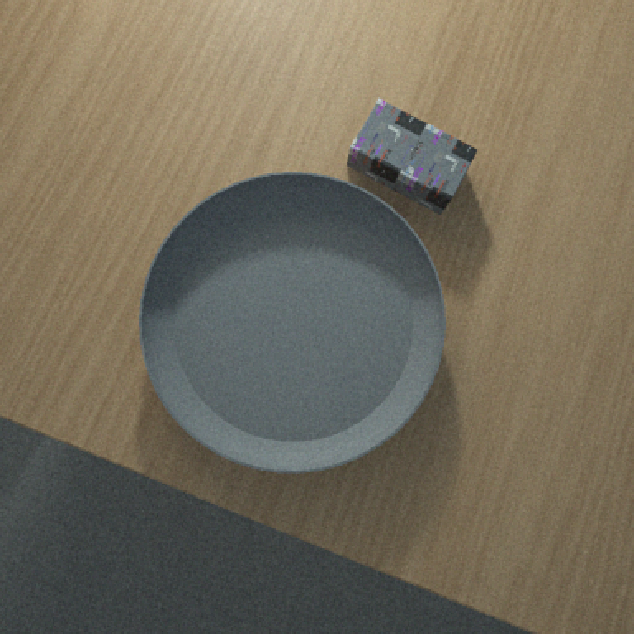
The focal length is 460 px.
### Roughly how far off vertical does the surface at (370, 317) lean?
Around 90 deg.

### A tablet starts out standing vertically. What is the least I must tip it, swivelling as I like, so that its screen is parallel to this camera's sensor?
Around 79 deg.

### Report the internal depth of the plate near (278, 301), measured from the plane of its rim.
Around 2.2 centimetres.

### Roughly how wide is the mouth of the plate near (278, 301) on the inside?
Around 22.3 centimetres.

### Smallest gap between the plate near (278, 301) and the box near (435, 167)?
Around 2.5 centimetres.

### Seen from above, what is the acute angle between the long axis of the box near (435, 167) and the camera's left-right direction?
Around 29 deg.

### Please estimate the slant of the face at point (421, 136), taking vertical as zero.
Around 90 deg.

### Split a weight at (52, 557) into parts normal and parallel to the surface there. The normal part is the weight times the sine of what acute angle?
Around 90 deg.

